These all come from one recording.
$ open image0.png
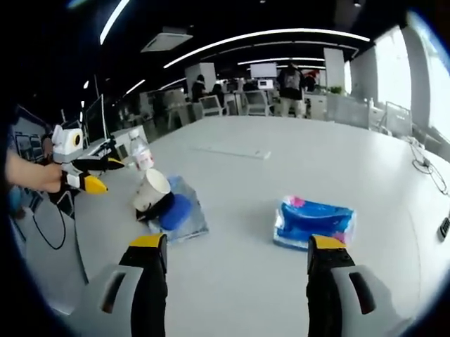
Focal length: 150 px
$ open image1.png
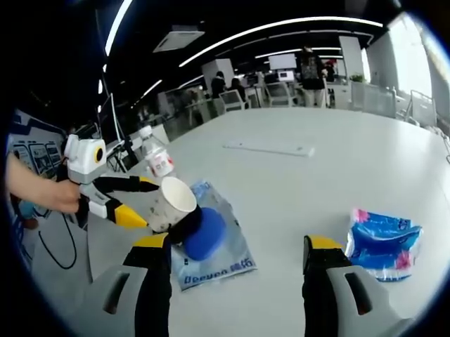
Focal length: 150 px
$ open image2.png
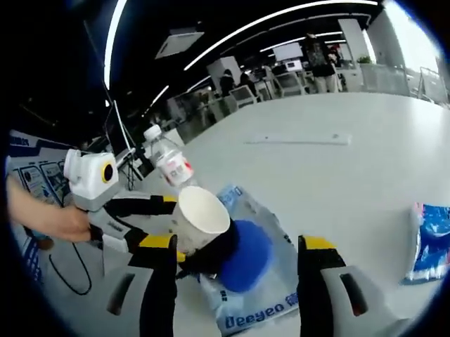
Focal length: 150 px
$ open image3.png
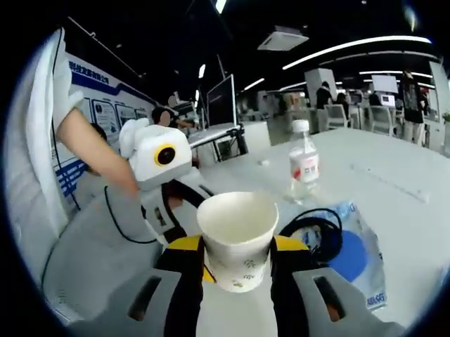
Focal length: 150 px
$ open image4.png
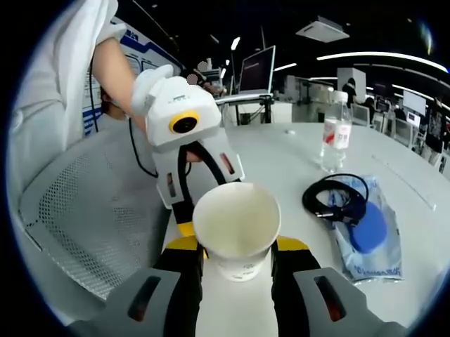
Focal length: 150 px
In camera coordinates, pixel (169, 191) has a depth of 14.6 centimeters.
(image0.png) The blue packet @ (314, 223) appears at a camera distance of 20.6 centimeters.
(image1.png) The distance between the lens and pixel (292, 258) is 15.9 centimeters.
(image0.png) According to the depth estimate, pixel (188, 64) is 406.4 centimeters from the camera.
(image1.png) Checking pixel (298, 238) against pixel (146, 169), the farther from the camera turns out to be pixel (146, 169).
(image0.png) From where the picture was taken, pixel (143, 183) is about 26.1 centimeters away.
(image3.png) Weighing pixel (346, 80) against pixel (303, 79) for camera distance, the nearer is pixel (346, 80).
